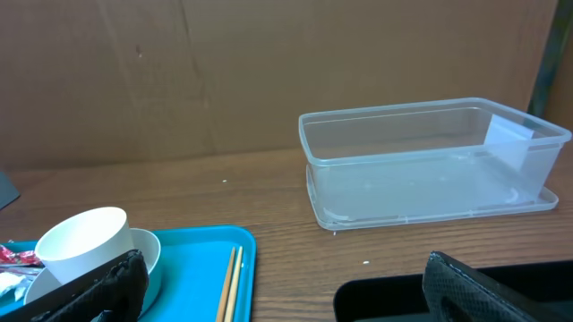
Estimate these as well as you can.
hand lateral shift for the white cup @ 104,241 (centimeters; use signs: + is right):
-16.2
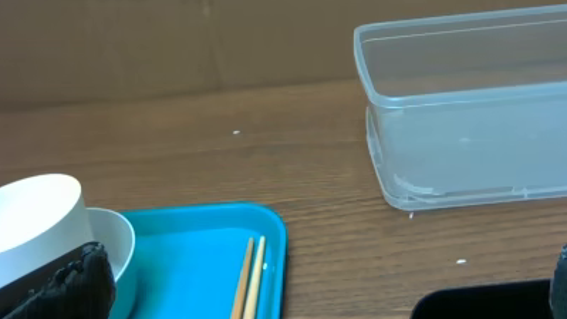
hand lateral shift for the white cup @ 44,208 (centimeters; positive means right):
-18.6
